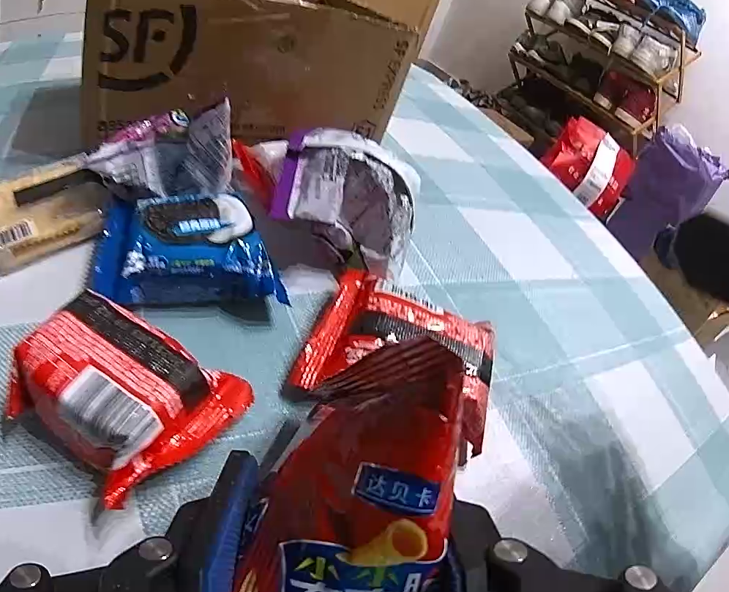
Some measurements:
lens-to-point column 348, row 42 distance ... 272mm
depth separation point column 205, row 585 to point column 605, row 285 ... 304mm
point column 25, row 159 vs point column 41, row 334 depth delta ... 118mm
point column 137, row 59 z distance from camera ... 223mm
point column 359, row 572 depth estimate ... 75mm
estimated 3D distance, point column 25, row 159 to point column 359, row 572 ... 327mm
